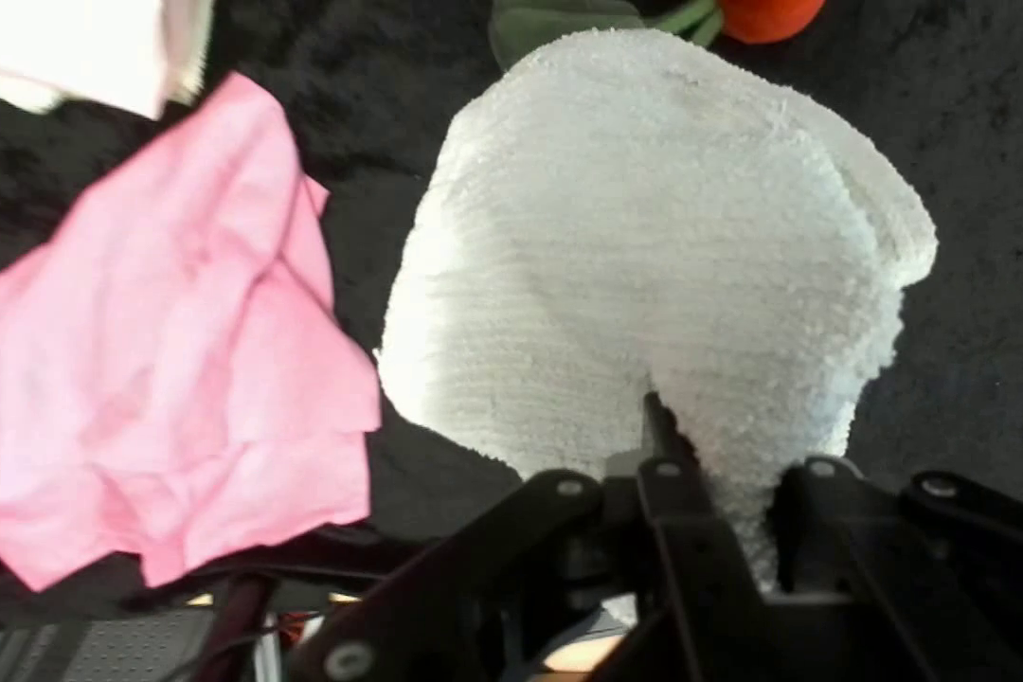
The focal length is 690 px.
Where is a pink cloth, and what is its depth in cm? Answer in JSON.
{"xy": [188, 351], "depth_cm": 35.3}
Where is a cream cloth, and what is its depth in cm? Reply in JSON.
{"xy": [74, 45], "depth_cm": 30.3}
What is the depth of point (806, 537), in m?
0.115
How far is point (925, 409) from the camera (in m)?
0.519
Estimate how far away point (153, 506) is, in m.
0.388
